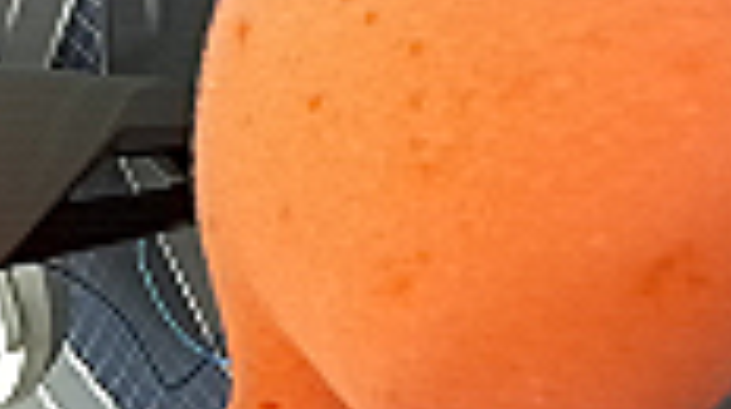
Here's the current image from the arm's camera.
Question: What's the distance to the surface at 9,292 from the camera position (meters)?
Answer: 0.597 m

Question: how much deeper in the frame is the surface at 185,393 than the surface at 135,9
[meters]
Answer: 0.337 m

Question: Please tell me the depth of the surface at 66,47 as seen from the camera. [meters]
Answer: 1.079 m

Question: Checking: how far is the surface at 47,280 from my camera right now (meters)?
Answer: 0.633 m

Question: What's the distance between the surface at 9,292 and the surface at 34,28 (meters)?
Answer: 0.728 m

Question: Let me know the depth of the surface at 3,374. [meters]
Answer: 0.628 m

